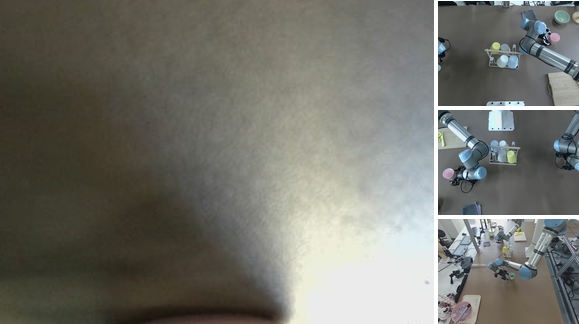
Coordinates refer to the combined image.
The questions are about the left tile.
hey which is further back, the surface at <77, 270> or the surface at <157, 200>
The surface at <77, 270>.
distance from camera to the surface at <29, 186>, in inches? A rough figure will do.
3 in.
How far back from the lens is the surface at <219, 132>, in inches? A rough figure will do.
3 in.
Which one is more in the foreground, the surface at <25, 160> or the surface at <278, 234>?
The surface at <25, 160>.
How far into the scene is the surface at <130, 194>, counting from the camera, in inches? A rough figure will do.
3 in.
